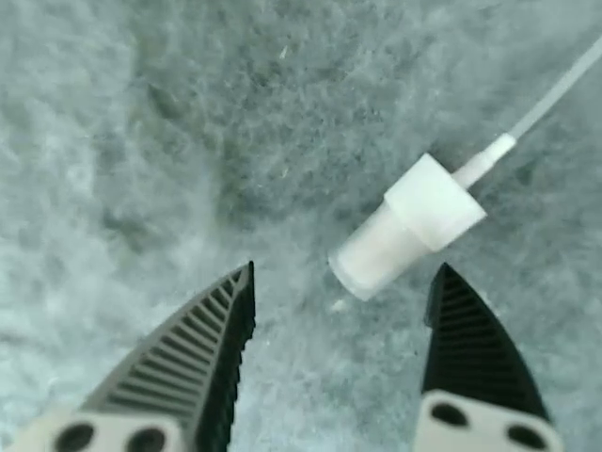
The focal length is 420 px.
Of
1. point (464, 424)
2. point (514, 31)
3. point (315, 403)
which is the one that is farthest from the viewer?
point (315, 403)

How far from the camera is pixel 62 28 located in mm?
120

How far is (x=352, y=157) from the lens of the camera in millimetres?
125

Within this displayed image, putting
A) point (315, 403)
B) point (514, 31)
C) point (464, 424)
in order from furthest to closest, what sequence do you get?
1. point (315, 403)
2. point (514, 31)
3. point (464, 424)

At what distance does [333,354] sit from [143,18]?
0.118 m

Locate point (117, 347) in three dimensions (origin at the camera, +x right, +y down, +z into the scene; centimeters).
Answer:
(-6.5, 4.2, 15.1)

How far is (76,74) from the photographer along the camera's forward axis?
0.124m

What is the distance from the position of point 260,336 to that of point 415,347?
52 mm

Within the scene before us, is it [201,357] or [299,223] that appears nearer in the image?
[201,357]

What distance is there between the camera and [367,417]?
15.3cm

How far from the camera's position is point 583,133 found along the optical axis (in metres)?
0.117

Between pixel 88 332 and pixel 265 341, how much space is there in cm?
6.3

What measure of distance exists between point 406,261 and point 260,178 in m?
0.050

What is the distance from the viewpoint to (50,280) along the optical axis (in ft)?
0.476

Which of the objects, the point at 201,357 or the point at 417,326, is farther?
the point at 417,326

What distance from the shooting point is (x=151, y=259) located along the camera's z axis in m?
0.140

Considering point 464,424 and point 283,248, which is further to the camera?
point 283,248

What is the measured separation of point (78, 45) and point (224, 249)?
0.072 m

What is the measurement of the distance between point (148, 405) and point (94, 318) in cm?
8.1

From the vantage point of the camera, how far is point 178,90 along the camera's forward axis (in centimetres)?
12.3

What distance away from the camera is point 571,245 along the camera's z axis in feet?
0.418

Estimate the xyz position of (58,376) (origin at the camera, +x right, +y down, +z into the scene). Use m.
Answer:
(-0.089, 0.054, 0.157)

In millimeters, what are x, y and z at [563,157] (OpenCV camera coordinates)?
(74, -20, 120)
